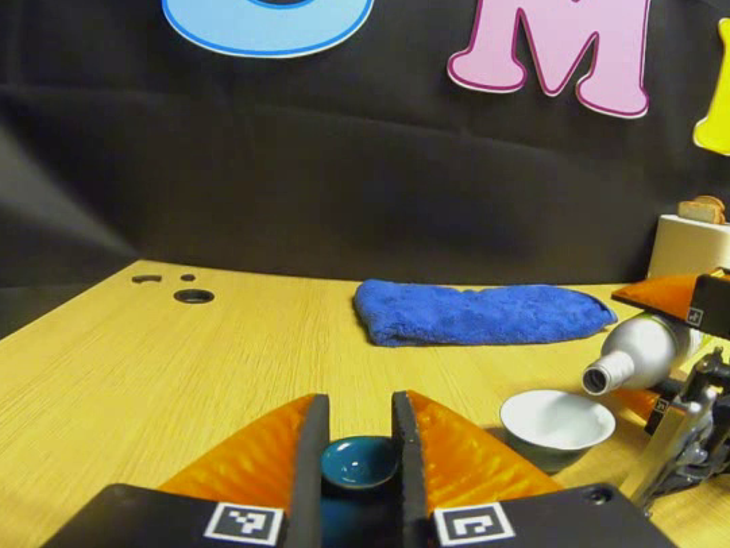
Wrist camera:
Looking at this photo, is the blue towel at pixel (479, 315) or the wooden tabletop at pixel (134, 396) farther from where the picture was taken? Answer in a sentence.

Ranking the blue towel at pixel (479, 315) and the wooden tabletop at pixel (134, 396) by depth, the farther comes out as the blue towel.

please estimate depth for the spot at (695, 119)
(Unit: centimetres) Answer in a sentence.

The spot at (695, 119) lies at roughly 57.0 cm from the camera.

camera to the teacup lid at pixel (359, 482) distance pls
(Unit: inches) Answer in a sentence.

The camera is separated from the teacup lid at pixel (359, 482) by 4.2 in.

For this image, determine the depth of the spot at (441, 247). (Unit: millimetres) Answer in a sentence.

In this image, the depth of the spot at (441, 247) is roughly 643 mm.

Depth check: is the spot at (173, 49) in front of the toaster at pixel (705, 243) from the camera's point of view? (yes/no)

Yes.

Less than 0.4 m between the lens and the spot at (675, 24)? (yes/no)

No.

